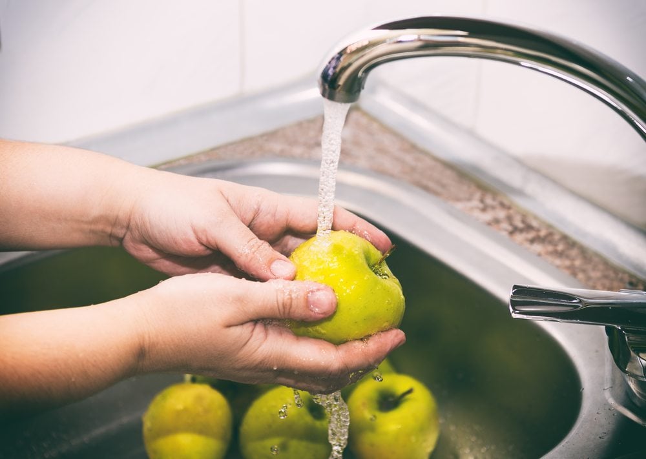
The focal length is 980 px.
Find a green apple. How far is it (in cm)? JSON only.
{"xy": [350, 286], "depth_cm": 58.1}
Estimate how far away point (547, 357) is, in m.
0.655
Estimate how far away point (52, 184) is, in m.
0.641
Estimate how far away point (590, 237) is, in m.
0.727
